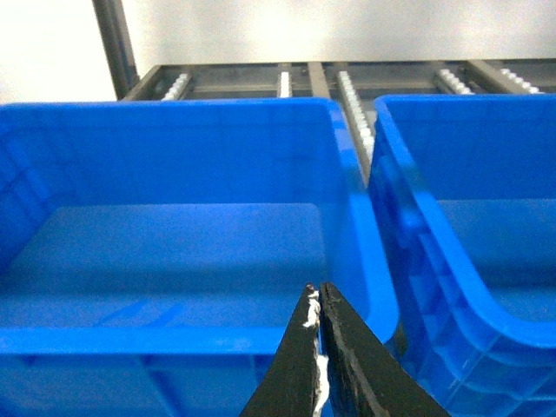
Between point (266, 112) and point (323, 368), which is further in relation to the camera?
point (266, 112)

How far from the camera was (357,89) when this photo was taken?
3.278 feet

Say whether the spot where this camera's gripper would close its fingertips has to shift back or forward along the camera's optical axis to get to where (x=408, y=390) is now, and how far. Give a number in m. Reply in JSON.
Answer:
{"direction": "back", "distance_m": 0.036}

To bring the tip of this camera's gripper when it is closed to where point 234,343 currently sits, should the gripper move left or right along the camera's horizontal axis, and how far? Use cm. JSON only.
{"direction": "left", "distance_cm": 3.3}

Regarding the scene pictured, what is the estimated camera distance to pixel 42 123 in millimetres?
433

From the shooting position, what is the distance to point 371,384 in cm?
6.5

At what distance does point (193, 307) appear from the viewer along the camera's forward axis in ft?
1.297

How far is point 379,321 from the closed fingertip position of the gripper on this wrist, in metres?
0.103

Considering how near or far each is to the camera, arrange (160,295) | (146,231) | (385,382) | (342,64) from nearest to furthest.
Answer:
(385,382)
(160,295)
(146,231)
(342,64)

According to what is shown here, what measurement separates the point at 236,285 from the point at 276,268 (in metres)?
0.052

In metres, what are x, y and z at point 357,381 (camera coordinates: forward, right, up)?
(0.069, 0.015, -0.033)

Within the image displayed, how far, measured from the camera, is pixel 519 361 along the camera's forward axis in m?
0.192

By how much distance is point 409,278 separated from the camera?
297mm

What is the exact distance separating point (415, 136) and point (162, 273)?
35.9cm

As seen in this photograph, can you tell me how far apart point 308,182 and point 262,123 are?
0.341 feet

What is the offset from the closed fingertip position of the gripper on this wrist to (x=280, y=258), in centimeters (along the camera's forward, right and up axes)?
(33.9, -1.3, -3.1)

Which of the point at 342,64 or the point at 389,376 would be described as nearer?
the point at 389,376

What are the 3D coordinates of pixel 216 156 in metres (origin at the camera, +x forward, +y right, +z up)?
(0.460, -0.087, 0.077)

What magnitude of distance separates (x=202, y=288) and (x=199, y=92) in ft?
2.466

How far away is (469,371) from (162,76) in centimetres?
99.8

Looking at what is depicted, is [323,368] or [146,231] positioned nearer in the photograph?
[323,368]

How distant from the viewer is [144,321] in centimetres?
38.3

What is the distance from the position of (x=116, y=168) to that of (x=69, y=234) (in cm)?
11.0

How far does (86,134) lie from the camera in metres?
0.442

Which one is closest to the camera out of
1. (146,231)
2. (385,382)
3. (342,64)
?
(385,382)

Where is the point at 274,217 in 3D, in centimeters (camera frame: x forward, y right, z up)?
(48.8, -1.3, -0.3)

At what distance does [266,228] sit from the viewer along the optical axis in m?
0.474
